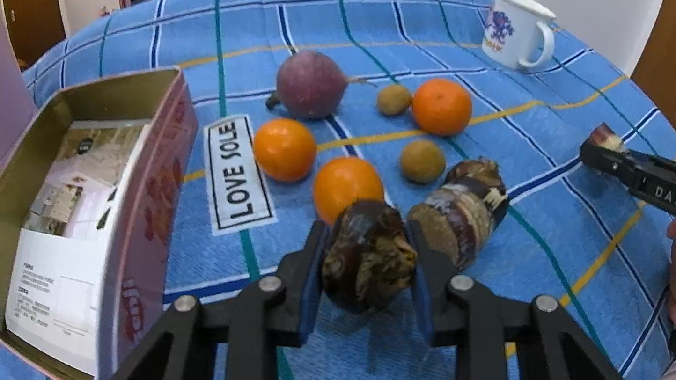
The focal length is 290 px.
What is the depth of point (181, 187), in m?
0.15
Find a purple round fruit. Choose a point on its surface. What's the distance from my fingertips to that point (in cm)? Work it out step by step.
Where the fingertips would meet: pixel (366, 232), depth ≈ 13.1 cm
Purple round fruit: pixel (311, 83), depth ≈ 17.8 cm
Ahead = object depth − fingertip depth = 17.8 − 13.1 = 4.7 cm
Right of the fingertips ≈ -3.5 cm
Down from the fingertips ≈ -8.3 cm
Total distance = √(ahead² + right² + down²) = √(4.7² + (-3.5)² + (-8.3)²) = 10.2 cm
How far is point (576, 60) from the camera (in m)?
0.35
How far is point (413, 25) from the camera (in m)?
0.36
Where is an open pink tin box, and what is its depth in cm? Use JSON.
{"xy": [154, 174], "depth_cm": 11.7}
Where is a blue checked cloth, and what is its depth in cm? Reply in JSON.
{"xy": [538, 258], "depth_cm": 14.2}
